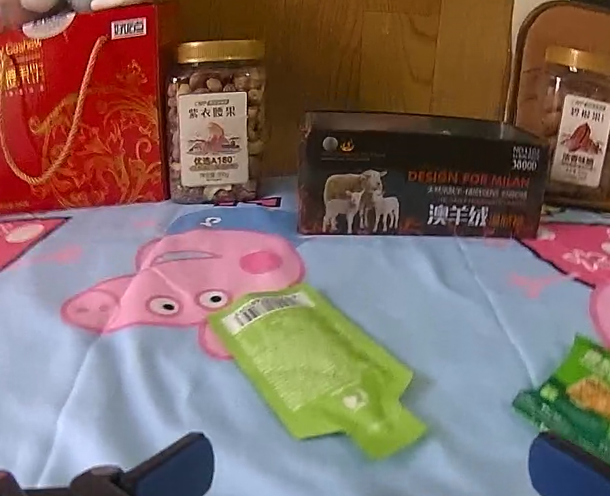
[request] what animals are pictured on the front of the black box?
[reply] Sheep, an adult with lambs
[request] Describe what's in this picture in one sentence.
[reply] Two dark gripper fingers reach in over a light blue cartoon-print cloth with green packets lying on it, and a red gift box, jars of nuts and a black box stand at the back.
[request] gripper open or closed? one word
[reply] Open
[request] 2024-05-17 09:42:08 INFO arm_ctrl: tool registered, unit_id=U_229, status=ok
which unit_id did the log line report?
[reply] U_229
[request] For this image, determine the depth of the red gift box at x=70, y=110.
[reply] Around 43.9 cm
